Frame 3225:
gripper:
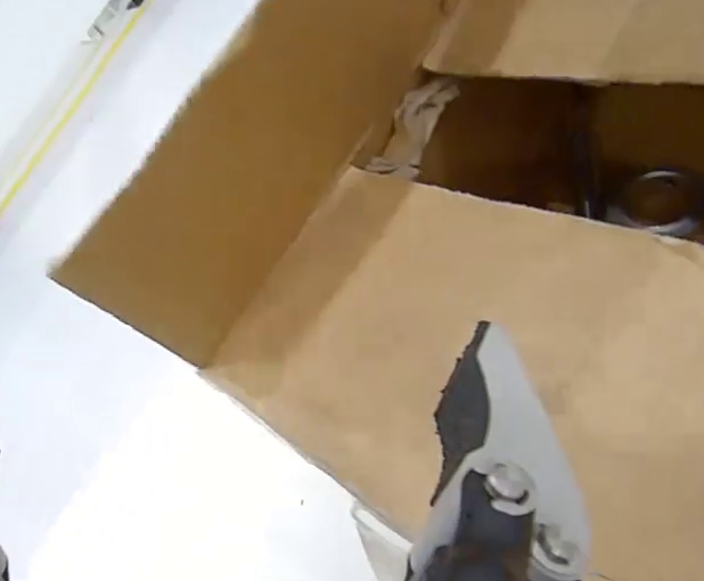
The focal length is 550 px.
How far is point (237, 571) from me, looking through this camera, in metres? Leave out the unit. 0.98
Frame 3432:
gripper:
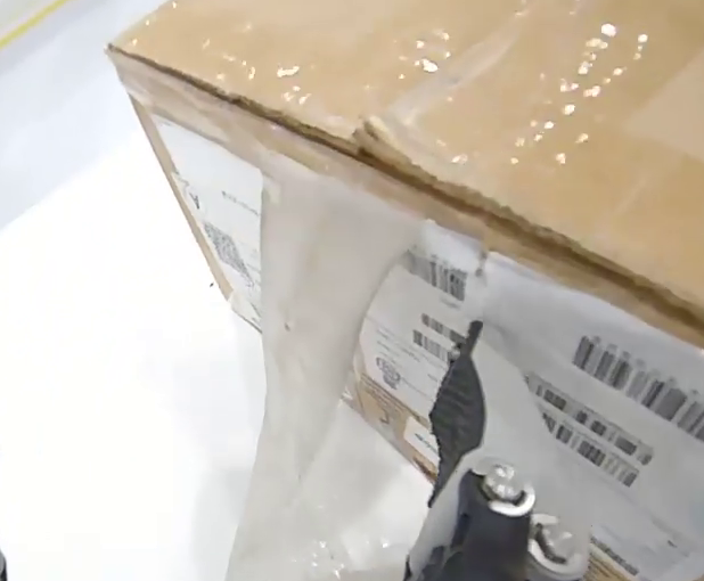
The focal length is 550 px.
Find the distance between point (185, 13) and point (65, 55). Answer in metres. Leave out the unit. 2.30
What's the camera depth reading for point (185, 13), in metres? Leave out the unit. 0.18
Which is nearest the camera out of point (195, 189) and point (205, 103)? point (205, 103)
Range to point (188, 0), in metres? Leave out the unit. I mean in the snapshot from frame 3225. 2.50
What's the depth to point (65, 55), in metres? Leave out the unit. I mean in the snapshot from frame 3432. 2.01
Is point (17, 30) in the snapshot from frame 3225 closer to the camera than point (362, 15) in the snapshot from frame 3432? no
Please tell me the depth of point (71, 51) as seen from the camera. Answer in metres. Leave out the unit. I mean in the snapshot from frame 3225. 2.54
